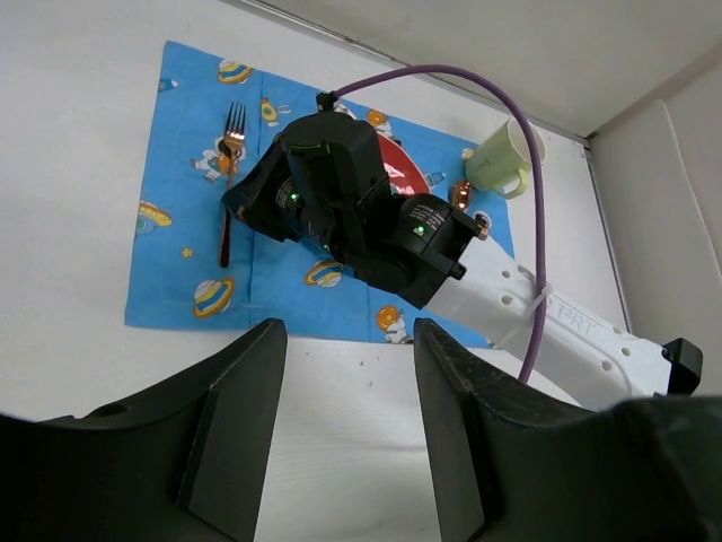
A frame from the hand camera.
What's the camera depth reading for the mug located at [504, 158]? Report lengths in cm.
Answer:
That's 65.4 cm.
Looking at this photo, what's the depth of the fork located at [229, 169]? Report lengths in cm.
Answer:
Approximately 52.8 cm.
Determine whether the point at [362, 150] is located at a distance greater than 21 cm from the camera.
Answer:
Yes.
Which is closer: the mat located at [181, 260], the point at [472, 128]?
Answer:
That would be the mat located at [181, 260].
